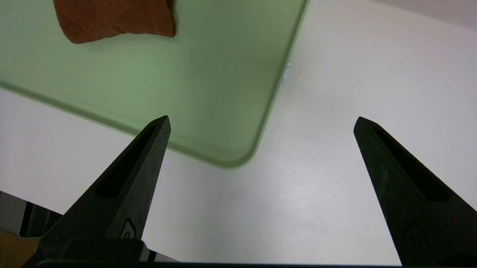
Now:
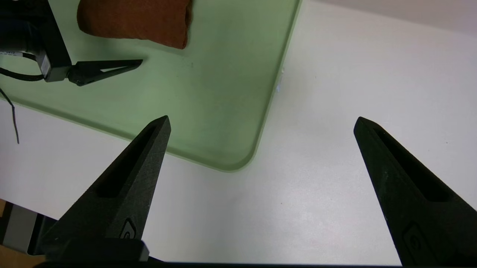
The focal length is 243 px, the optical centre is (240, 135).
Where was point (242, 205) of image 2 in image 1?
[240, 202]
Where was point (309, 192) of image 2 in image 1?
[309, 191]
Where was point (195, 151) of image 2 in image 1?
[193, 146]
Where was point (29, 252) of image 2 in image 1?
[21, 235]
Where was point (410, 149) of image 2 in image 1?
[415, 152]
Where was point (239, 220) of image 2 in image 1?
[237, 217]
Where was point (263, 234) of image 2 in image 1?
[261, 231]
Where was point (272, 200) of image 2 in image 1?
[271, 197]
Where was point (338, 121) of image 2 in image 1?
[343, 121]
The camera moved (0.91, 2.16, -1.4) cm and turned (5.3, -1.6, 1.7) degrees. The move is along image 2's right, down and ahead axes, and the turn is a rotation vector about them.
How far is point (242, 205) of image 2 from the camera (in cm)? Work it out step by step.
Same point in image 1: (240, 202)
Lens distortion: small
Corrected for the turn = (240, 202) rotated by (-5.3, 1.6, -1.7) degrees = (249, 227)
Parallax in y = 227 - 205 = 22 px
Pixels from centre = 227 - 135 = 92 px
Depth = (focal length * move down - pixels from centre * move ahead) / parallax = (243 * 2.16 - 92 * (-1.4)) / 22 = (524.88 - (-128.8)) / 22 = 653.68 / 22 = 29.7 cm
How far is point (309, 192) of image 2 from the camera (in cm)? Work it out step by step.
Same point in image 1: (309, 191)
Lens distortion: small
Corrected for the turn = (309, 191) rotated by (-5.3, 1.6, -1.7) degrees = (320, 214)
Parallax in y = 214 - 192 = 22 px
Pixels from centre = 214 - 135 = 79 px
Depth = (focal length * move down - pixels from centre * move ahead) / parallax = (243 * 2.16 - 79 * (-1.4)) / 22 = (524.88 - (-110.6)) / 22 = 635.48 / 22 = 28.9 cm
